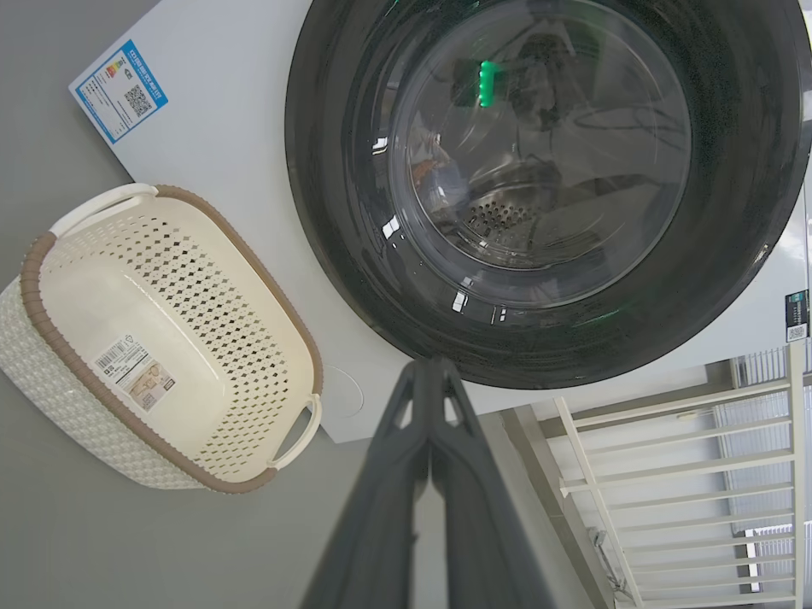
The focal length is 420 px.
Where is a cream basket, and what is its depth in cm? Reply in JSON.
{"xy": [151, 342], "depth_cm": 48.2}
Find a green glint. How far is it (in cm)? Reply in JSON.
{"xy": [488, 69], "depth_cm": 39.6}
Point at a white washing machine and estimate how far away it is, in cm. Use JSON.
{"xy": [504, 172], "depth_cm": 44.4}
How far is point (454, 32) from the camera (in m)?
0.376
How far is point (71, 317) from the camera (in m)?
0.414
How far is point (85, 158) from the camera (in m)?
0.473
